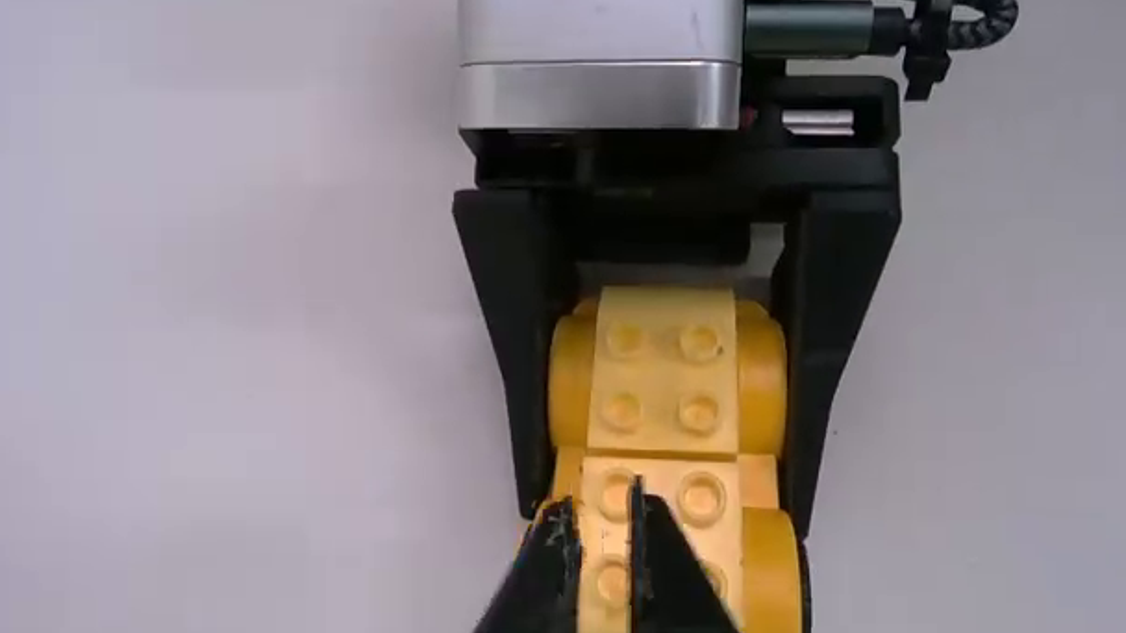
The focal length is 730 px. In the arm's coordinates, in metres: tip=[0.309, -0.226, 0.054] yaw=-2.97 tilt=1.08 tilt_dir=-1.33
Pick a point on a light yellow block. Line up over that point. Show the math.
Light yellow block: pixel (665, 356)
Going straight down, the gripper lands at: (620, 609)
Offset right in the image ~ 0.011 m
Offset up in the image ~ 0.052 m
Image right, in the arm's axes = (cos(yaw), sin(yaw)) = (cos(-2.97), sin(-2.97)) = (-0.985, -0.171)
Image up, in the arm's axes = (-sin(yaw), cos(yaw)) = (0.171, -0.985)
Move = offset right * image right + offset up * image up = 0.011 * (-0.985, -0.171) + 0.052 * (0.171, -0.985) = (-0.002, -0.053) m
New position = tip + move = (0.309, -0.226) + (-0.002, -0.053) = (0.307, -0.279) m
Length of the move = sqrt((-0.002)**2 + (-0.053)**2) = 0.053 m
Lined up already (within 0.02 m)? 0.053 >= 0.02, so no
